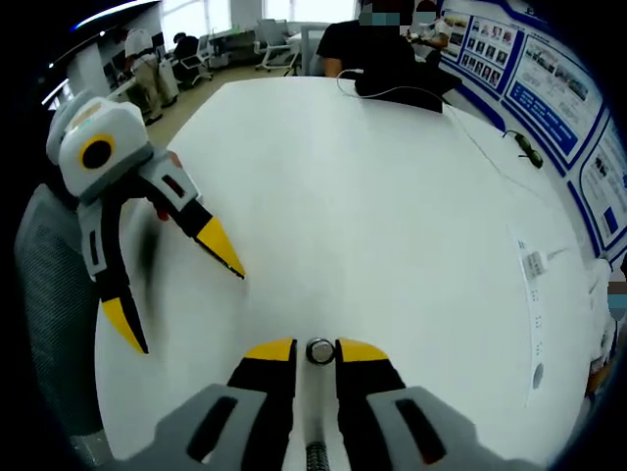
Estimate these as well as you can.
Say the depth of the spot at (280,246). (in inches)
7.3 in.
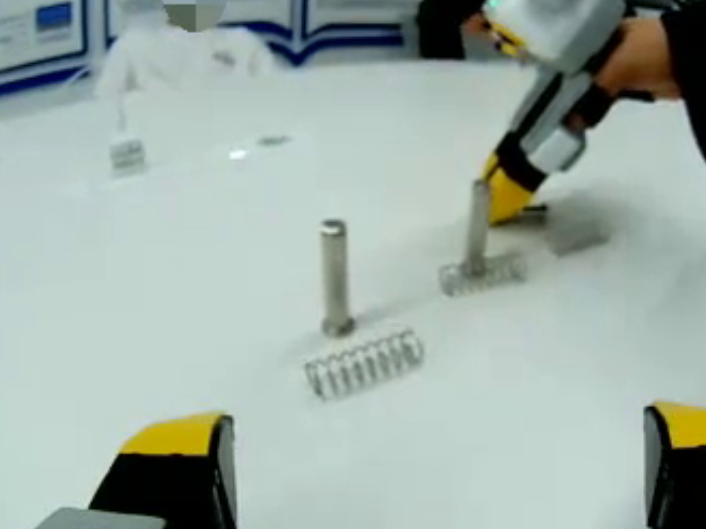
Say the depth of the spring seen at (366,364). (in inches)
8.0 in.
